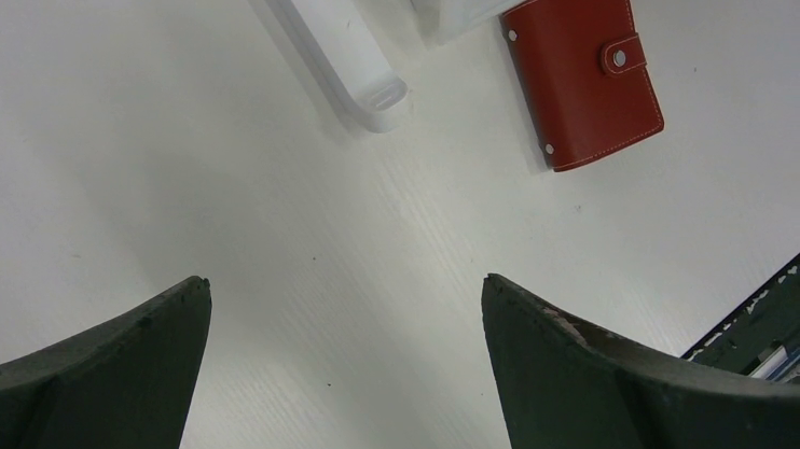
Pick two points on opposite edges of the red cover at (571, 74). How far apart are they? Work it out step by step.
Real size ~ 7.3 cm
Edge pixels: (525, 90), (643, 51)
Apparent size = sqrt((643 - 525)**2 + (90 - 51)**2) = 124 px
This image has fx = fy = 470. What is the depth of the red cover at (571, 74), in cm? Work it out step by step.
Distance = focal length * real size / apparent size = 470 * 7.3 / 124 = 27.7 cm
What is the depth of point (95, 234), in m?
0.239
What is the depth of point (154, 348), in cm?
10.8
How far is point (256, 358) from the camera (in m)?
0.263
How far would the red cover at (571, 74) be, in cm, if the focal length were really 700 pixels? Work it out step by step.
Distance = focal length * real size / apparent size = 700 * 7.3 / 124 = 41.2 cm
